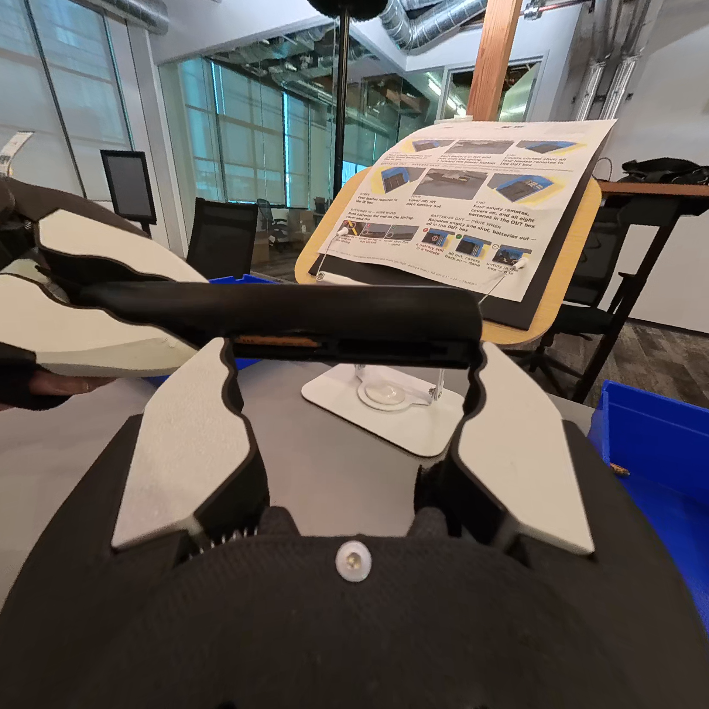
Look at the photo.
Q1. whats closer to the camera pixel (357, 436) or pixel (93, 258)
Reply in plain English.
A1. It's pixel (93, 258).

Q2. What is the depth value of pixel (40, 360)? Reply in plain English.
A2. Around 10.8 centimeters.

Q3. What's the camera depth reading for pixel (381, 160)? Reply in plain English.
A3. Maybe 47.1 centimeters.

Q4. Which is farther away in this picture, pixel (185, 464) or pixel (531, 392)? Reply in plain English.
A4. Pixel (531, 392) is farther.

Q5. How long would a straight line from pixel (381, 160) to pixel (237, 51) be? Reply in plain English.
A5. About 525.1 centimeters.

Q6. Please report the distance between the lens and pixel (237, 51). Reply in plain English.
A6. Pixel (237, 51) sits about 389.3 centimeters away.

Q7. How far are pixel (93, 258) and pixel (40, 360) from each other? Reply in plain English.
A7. roughly 5.1 centimeters

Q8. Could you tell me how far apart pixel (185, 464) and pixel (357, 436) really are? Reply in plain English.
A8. Around 32.8 centimeters, point to point.

